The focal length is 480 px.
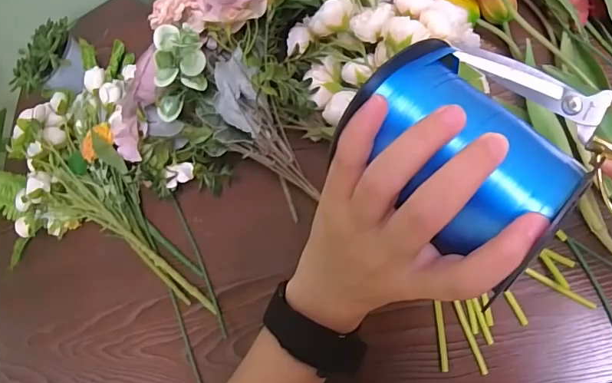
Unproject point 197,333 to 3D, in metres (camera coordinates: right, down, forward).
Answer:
(-0.107, 0.126, 0.424)

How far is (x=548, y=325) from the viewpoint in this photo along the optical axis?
0.311 meters

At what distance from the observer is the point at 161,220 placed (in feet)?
1.562

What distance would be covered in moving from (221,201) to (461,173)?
1.074 ft

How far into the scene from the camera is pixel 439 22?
0.341 metres

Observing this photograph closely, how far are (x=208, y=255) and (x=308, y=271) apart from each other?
0.712 feet

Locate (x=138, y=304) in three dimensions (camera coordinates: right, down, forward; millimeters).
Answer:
(-178, 107, 459)

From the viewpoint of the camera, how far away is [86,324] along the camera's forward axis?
48.4 centimetres

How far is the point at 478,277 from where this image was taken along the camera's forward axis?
16.2cm

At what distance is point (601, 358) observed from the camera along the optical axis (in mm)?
288

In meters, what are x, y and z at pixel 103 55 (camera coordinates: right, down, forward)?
(-0.306, -0.200, 0.631)

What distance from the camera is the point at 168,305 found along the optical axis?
443 mm

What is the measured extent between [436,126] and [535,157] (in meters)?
0.051

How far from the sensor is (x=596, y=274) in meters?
0.308

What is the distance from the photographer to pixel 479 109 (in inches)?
7.66
